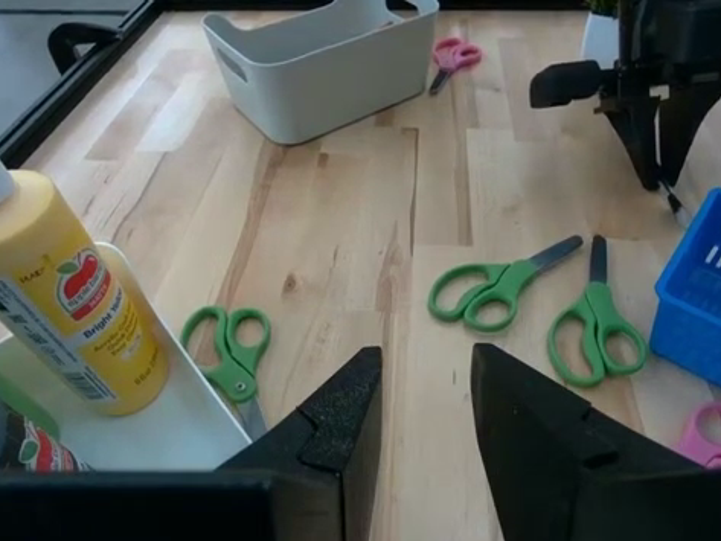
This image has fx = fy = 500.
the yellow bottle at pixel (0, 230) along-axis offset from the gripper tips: 0.077 m.
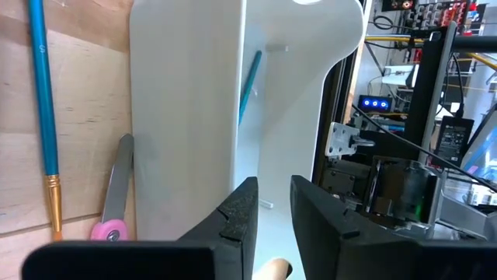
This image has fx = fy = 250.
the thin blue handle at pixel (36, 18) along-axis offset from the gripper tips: 0.011 m.
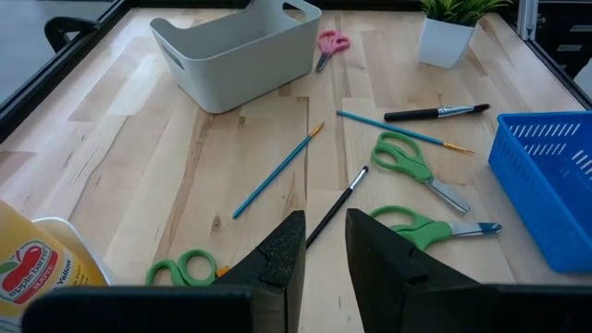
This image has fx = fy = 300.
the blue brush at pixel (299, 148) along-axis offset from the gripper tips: 0.232 m.
